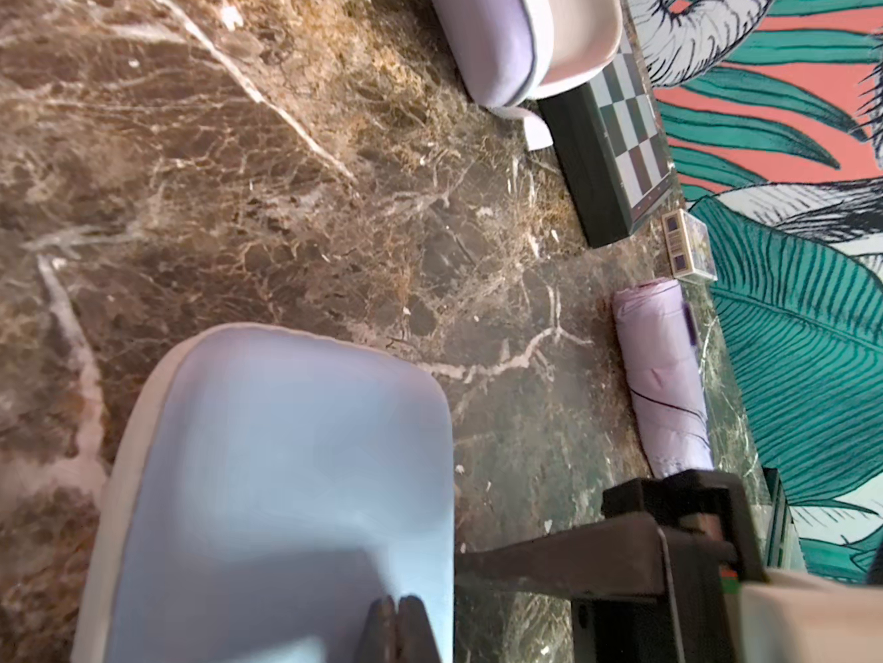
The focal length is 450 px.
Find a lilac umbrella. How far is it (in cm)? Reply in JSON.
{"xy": [657, 379], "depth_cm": 30.1}
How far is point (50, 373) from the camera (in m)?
0.10
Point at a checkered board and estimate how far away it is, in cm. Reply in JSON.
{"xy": [616, 149], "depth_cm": 30.4}
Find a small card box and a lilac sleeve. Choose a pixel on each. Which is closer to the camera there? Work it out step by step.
Small card box: at (689, 253), depth ≈ 43.2 cm
Lilac sleeve: at (507, 39), depth ≈ 18.4 cm
Compare the depths: 18.4 < 43.2
Closer: lilac sleeve
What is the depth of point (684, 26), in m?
0.55
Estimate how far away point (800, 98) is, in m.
0.50
